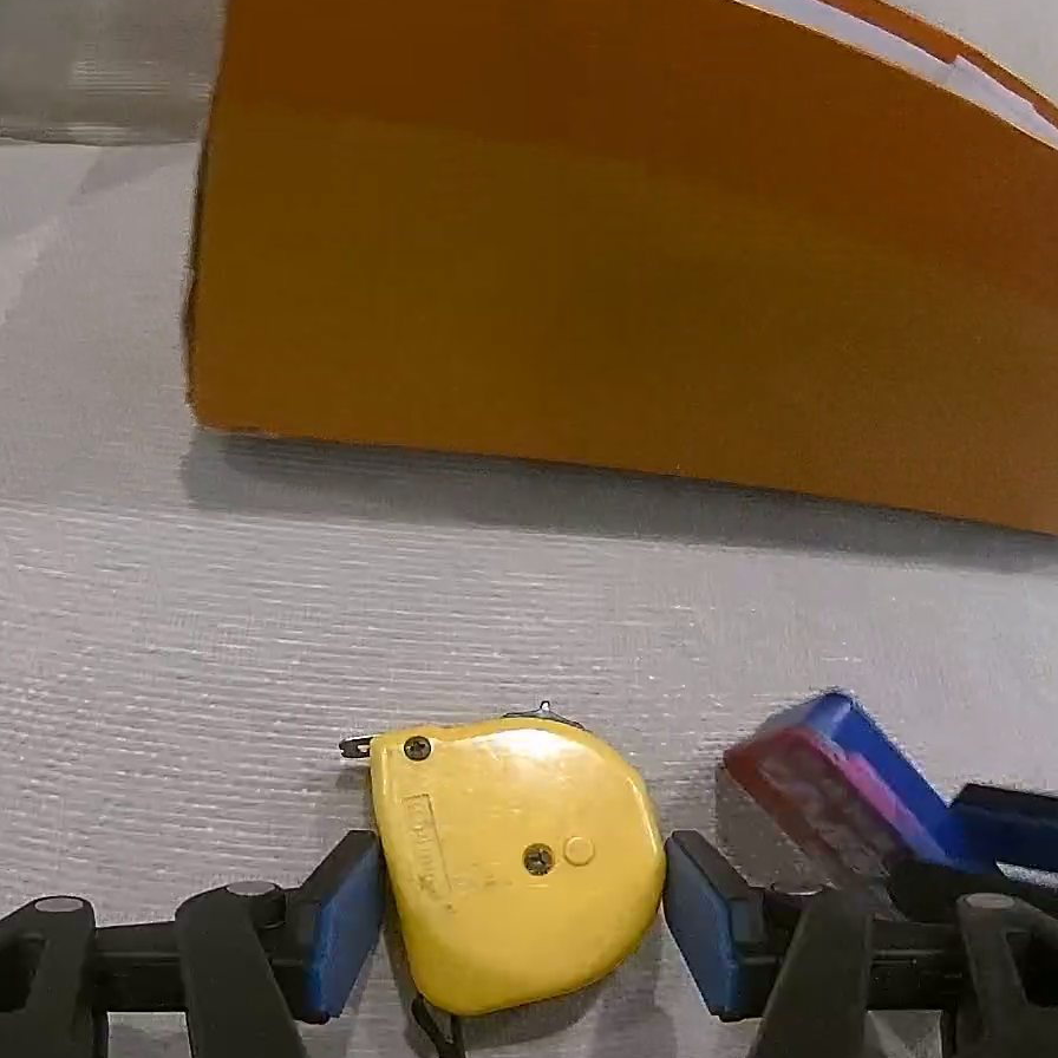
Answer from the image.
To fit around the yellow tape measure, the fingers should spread 4.5 centimetres.
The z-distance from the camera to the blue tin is 16.4 centimetres.
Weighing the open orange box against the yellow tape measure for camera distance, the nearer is the yellow tape measure.
